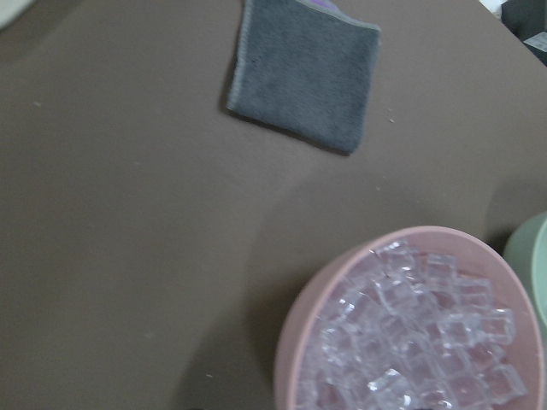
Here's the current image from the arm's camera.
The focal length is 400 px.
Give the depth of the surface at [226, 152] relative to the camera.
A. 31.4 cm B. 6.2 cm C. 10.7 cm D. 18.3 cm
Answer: A
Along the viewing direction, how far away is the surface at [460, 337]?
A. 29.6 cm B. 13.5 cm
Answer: A
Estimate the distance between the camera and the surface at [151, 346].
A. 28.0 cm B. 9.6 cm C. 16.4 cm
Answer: A
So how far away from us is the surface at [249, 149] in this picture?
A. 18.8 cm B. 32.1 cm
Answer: B
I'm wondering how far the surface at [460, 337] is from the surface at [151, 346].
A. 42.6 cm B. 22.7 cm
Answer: B
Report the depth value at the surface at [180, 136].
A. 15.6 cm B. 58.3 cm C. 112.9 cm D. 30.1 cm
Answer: D
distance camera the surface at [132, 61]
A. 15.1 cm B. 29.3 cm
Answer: B
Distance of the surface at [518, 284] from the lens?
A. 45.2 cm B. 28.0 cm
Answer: B
